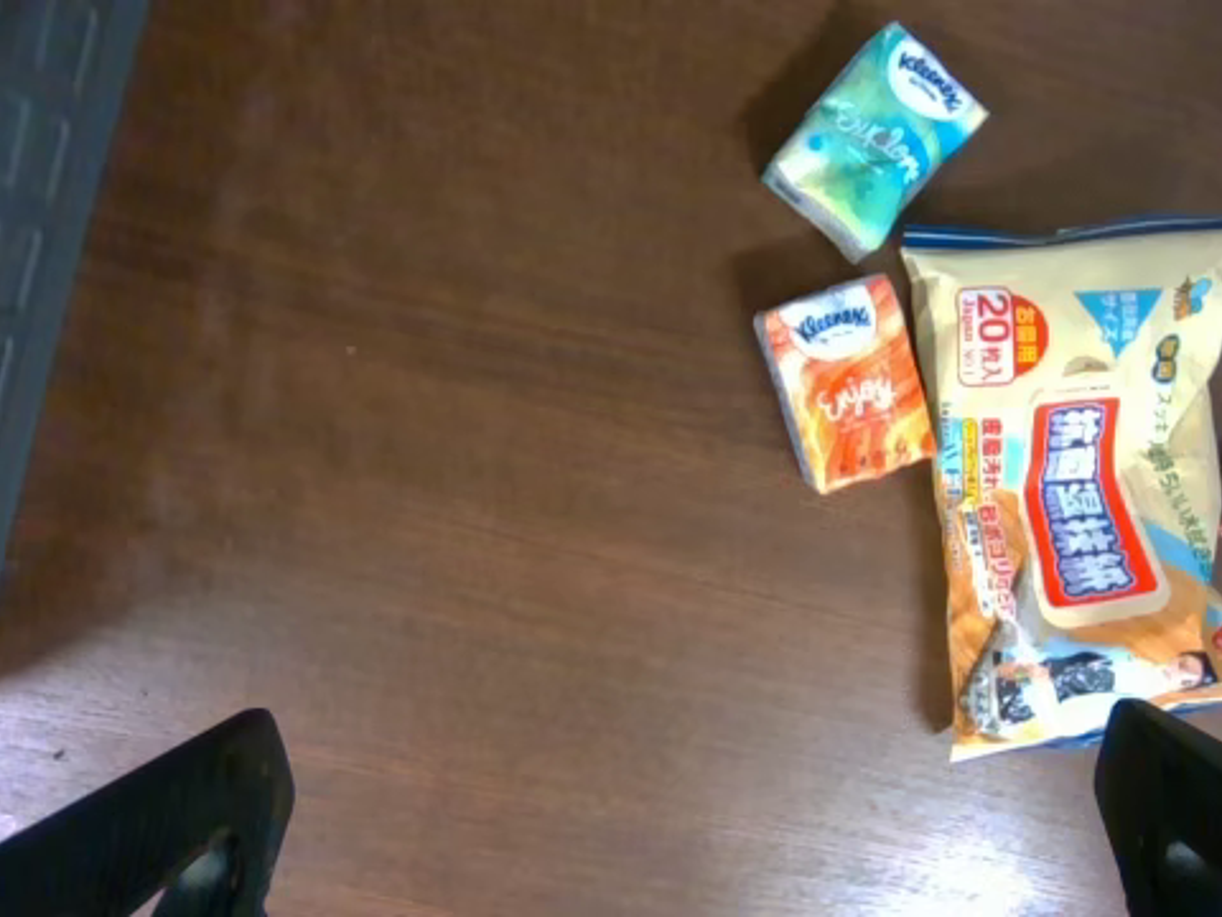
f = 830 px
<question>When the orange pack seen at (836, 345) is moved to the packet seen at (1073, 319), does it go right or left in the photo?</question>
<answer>right</answer>
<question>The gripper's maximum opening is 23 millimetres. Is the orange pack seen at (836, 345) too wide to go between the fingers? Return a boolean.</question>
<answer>True</answer>
